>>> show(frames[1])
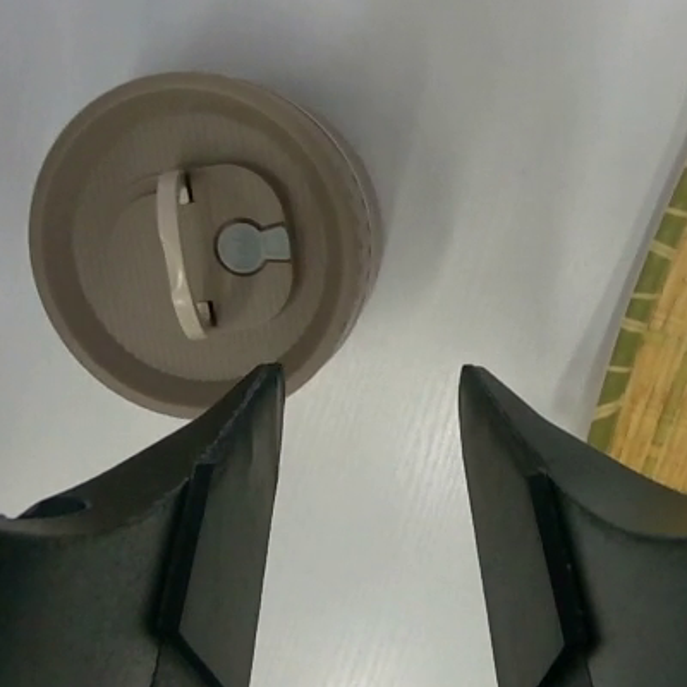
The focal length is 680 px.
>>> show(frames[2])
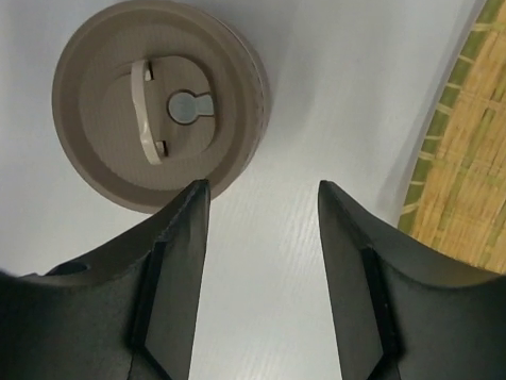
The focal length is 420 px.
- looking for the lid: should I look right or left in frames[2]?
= left
